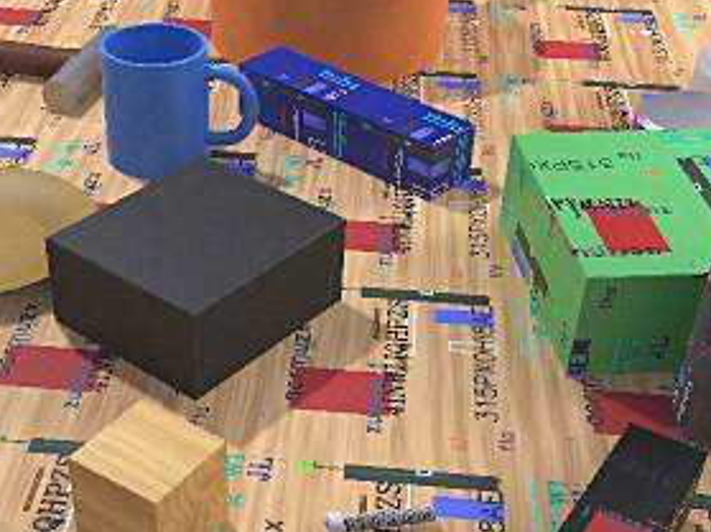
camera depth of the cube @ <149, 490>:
50 cm
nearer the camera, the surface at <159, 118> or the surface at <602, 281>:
The surface at <602, 281>
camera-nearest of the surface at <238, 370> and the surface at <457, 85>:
The surface at <238, 370>
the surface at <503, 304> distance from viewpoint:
72 cm
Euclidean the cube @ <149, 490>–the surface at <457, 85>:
55 cm
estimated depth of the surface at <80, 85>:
89 cm
